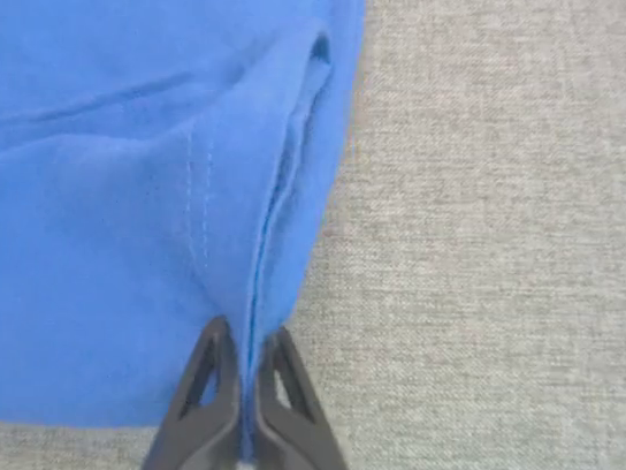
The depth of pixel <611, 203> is 15 cm.
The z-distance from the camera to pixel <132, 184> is 14 cm.
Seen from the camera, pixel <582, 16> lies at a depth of 17 cm.
